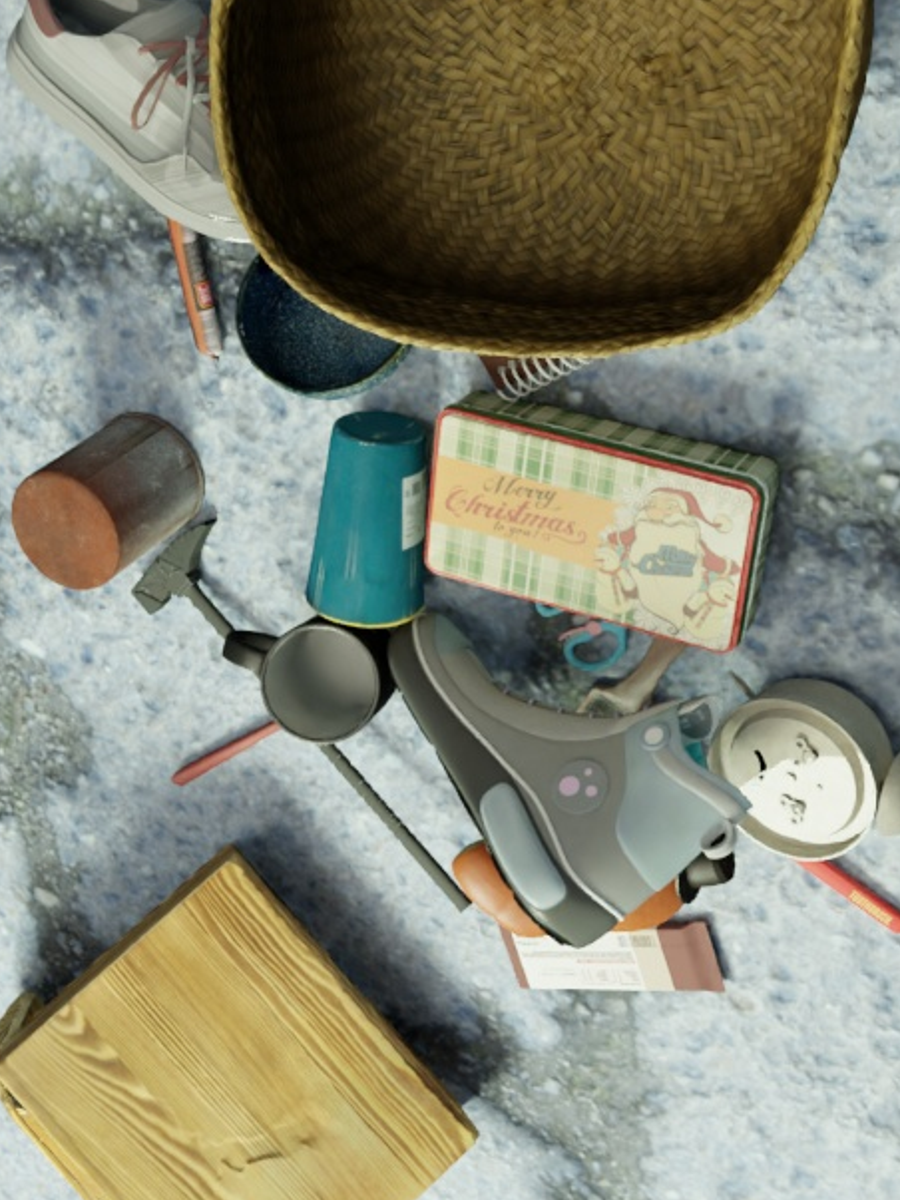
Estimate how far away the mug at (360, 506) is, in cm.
115.5
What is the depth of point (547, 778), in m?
1.067
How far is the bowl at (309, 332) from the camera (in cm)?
110.4
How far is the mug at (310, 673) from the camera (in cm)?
119.9
